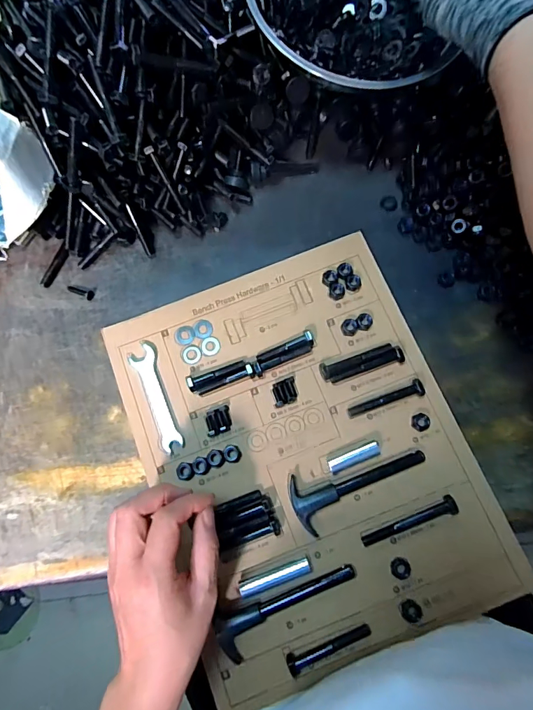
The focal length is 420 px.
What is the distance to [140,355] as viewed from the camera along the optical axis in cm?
44.1

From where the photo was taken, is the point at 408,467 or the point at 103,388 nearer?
the point at 408,467

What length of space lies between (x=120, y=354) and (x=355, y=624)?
341mm

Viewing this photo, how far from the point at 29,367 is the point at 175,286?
179 mm

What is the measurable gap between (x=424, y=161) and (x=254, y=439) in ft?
1.113

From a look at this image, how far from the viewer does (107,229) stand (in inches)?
18.33

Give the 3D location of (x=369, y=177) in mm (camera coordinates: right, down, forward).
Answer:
(118, -203, 479)

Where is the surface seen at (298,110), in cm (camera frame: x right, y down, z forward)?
(3.5, -27.3, 46.7)

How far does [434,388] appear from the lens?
0.416 m

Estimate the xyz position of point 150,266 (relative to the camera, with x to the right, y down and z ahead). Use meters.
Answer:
(-0.130, -0.099, 0.470)

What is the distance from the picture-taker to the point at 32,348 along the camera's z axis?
0.456 meters

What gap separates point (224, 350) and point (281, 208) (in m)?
0.175

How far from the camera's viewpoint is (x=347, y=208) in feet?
1.537

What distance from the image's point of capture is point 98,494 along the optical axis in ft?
1.368

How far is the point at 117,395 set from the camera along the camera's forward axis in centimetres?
43.9

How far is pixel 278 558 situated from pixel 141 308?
291mm

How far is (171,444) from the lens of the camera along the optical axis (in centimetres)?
41.8

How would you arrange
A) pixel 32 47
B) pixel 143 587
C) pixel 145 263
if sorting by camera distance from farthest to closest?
pixel 145 263
pixel 32 47
pixel 143 587

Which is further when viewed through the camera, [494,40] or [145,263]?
[145,263]

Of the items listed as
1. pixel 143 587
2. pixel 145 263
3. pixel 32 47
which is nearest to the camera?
pixel 143 587

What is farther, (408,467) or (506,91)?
(408,467)

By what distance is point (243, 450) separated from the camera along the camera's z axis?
414 mm

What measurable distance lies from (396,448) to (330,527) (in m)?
0.098
